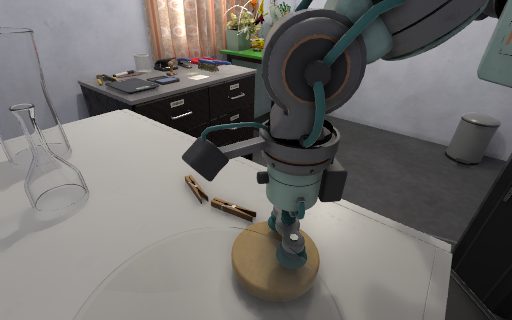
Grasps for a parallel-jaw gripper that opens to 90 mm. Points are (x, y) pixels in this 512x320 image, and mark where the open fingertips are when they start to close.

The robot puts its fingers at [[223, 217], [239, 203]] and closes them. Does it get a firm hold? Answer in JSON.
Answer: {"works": true}

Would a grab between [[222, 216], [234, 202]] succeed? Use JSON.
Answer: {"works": true}

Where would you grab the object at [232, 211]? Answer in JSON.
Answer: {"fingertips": [[226, 218], [239, 203]]}

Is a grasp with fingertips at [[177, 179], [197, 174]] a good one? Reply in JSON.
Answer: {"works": false, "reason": "slips"}

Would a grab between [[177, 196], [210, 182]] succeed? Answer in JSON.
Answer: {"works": true}

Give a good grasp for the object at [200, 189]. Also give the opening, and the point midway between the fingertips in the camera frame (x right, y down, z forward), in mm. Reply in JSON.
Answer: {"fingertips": [[185, 193], [206, 186]], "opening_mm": 35, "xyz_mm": [-98, 49, 425]}

